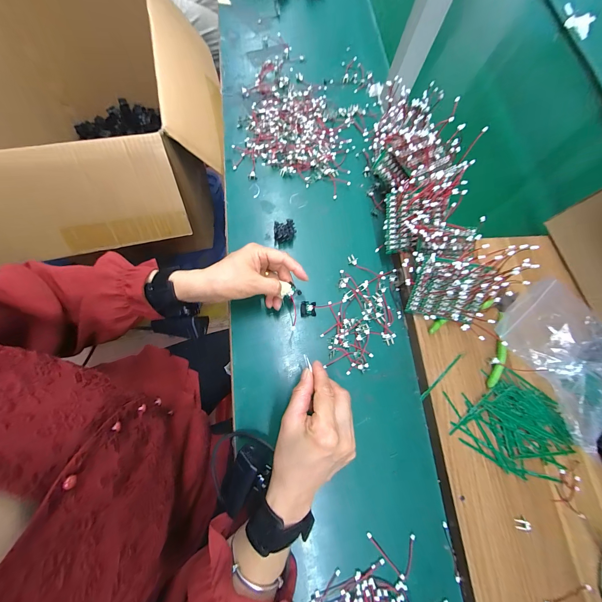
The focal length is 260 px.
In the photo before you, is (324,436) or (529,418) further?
(529,418)

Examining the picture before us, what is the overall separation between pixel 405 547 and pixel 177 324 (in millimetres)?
391

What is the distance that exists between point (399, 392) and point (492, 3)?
1.186 m

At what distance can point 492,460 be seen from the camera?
1.048 ft

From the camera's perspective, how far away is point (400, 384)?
1.192 feet

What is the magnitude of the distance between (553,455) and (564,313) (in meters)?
0.193

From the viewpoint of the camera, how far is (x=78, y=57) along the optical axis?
2.296ft

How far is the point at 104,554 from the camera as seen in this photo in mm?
194

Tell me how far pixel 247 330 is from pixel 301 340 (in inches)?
3.11

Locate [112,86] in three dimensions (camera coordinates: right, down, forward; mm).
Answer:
(-558, -633, 772)

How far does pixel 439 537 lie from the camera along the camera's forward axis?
0.318 m

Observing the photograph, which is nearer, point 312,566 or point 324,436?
point 324,436

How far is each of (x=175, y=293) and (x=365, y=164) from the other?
0.384 metres

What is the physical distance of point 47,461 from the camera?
186 mm

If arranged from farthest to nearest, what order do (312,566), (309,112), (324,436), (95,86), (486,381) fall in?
(95,86)
(309,112)
(486,381)
(312,566)
(324,436)

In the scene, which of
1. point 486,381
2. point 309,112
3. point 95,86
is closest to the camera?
point 486,381

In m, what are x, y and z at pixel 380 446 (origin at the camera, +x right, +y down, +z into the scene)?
(0.105, 0.191, 0.343)

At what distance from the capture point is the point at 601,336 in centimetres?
35.4

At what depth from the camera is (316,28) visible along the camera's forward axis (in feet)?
1.859

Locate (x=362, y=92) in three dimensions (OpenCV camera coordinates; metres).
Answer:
(0.122, -0.415, 0.518)

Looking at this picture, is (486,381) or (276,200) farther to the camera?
(276,200)

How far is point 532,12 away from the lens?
724mm

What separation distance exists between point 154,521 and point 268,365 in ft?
0.619
